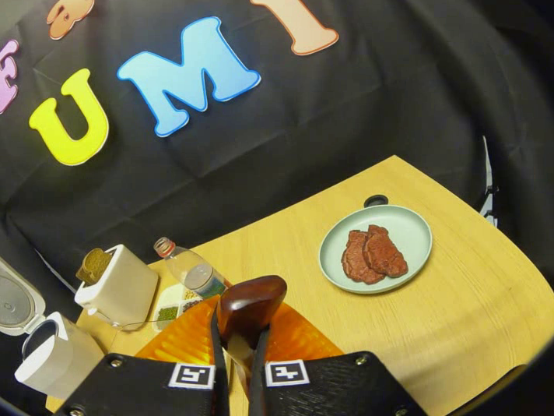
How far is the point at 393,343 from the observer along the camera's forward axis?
25.5 cm

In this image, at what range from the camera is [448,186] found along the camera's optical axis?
71.9 centimetres

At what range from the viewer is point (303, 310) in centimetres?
37.9

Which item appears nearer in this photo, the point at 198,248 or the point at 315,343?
the point at 315,343

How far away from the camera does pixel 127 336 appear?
460 millimetres

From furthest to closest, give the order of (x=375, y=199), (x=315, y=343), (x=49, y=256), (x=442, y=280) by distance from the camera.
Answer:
(x=49, y=256), (x=375, y=199), (x=442, y=280), (x=315, y=343)

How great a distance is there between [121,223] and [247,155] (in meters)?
0.516

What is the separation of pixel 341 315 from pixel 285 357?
0.958ft

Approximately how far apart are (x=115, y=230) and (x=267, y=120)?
67.9 centimetres

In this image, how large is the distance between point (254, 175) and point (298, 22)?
21.46 inches

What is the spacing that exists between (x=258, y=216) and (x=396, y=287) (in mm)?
541

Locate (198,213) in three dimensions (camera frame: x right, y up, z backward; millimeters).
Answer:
(-249, -21, -771)

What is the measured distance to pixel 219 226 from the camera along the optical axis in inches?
31.43

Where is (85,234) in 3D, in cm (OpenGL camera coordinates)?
(-71.7, -13.5, -75.3)

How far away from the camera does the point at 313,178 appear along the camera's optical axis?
745 mm

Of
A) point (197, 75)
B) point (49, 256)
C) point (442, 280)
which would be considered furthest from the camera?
point (49, 256)

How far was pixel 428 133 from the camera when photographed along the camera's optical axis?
0.651 m

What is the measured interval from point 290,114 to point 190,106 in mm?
288

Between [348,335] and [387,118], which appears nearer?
[348,335]

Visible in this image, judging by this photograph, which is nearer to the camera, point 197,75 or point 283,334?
point 283,334

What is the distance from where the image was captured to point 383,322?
0.956ft

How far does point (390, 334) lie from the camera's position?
26.8 cm

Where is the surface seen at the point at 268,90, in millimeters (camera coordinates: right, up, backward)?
(-15, 363, -624)
